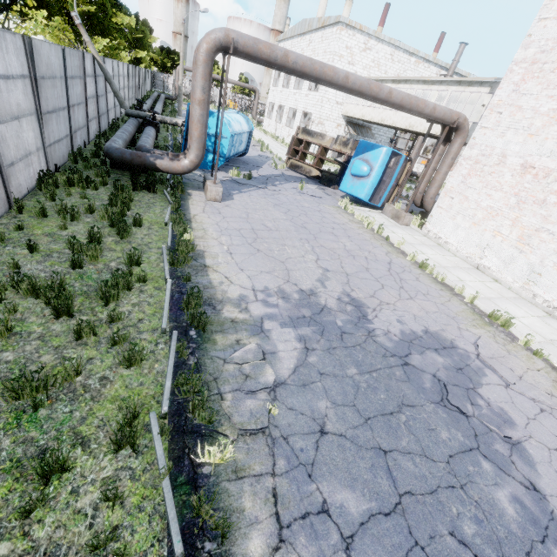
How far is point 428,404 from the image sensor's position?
16.1 feet

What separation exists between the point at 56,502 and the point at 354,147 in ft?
63.8

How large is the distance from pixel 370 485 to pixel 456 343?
4560mm

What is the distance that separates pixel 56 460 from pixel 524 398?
7839 millimetres

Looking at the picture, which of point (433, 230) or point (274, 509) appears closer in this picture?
point (274, 509)

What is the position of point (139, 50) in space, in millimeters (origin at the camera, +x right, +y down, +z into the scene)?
(-21480, -35350, 43094)

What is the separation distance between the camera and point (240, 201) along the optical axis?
38.9 feet

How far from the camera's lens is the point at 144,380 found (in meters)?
4.04

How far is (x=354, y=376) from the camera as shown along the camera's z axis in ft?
16.6

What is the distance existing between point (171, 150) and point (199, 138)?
7966 millimetres

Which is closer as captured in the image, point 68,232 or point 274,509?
point 274,509

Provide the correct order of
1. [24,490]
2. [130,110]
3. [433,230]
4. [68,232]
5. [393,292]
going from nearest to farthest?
1. [24,490]
2. [68,232]
3. [393,292]
4. [433,230]
5. [130,110]

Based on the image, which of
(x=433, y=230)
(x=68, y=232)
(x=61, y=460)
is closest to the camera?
(x=61, y=460)

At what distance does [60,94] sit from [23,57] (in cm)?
256

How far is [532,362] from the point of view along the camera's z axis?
22.1 ft

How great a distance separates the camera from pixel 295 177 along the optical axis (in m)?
18.9

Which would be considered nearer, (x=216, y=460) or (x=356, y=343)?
(x=216, y=460)

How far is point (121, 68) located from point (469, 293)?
2905 centimetres

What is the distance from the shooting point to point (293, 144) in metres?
19.6

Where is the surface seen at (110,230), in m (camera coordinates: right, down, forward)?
(-4.44, -1.28, 7.38)

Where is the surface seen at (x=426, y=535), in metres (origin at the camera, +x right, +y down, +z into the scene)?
(1.73, 3.00, 3.25)

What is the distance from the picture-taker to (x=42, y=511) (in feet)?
8.80

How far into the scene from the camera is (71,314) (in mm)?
4625
